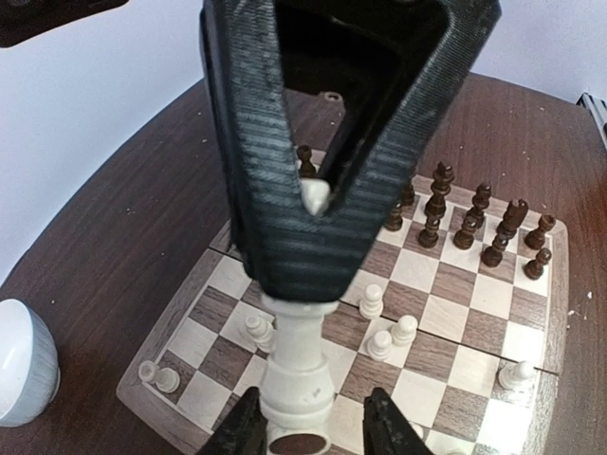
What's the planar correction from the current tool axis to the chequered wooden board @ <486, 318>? It's 11.8 cm to the right and 4.4 cm down.
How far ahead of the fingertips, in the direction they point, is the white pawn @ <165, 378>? About 6.3 cm along the axis.
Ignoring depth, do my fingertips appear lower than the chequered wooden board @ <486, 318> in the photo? Yes.
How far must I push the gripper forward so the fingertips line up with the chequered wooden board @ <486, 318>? 9.1 cm.
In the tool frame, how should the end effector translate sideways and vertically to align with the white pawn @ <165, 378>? In the gripper's own frame, pointing the fingers straight at the white pawn @ <165, 378> calls for a shift of 9.8 cm to the left and 7.3 cm down.
